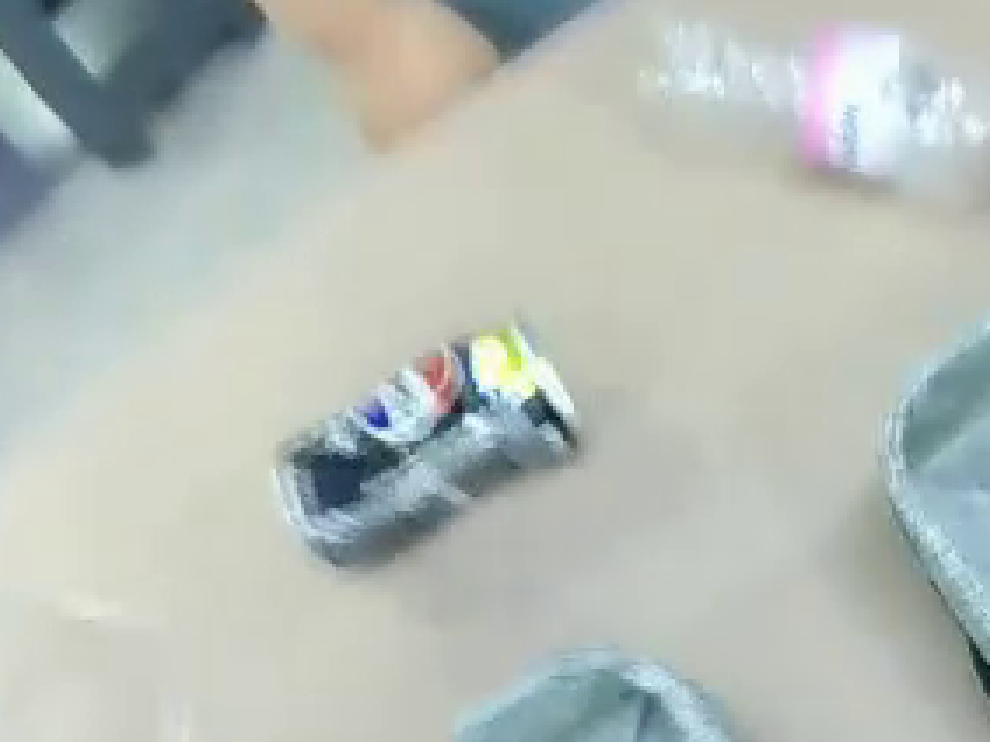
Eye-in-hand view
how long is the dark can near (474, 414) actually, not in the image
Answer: 119 mm.
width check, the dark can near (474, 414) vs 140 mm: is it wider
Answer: No.
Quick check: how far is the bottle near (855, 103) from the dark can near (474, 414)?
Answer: 216 mm.
